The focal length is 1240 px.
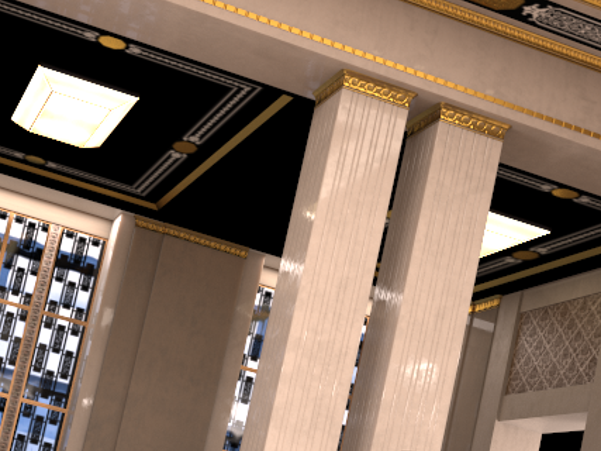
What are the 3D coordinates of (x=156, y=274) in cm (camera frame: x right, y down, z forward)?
(-209, 69, 1818)

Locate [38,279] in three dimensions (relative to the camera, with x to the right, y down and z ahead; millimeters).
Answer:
(-3847, 763, 18143)

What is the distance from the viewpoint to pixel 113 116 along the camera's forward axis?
14.6m

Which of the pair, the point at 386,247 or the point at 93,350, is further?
the point at 93,350

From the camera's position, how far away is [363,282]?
11918 millimetres

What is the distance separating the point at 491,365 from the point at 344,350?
6.94 meters

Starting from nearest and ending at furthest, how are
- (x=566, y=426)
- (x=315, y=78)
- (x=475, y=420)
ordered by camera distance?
(x=315, y=78) < (x=566, y=426) < (x=475, y=420)

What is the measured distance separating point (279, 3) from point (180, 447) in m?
7.94

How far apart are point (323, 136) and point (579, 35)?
2.62m

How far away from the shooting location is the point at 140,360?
1781cm

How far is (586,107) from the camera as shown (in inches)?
512

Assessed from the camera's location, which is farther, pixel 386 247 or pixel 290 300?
pixel 386 247

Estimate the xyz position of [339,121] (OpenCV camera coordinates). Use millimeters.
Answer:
(353, -953, 12153)

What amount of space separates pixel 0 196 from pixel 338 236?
7.87m

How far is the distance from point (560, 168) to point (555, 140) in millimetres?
730

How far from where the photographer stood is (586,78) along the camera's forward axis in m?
13.1

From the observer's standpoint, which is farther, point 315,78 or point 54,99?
point 54,99

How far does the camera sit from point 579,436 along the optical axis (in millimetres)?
21076

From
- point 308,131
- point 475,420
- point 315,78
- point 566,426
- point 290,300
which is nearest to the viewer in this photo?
point 290,300

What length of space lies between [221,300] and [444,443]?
3930 mm

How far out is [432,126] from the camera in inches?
499

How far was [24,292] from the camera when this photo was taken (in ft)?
59.2

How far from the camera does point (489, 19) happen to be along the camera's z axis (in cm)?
1272
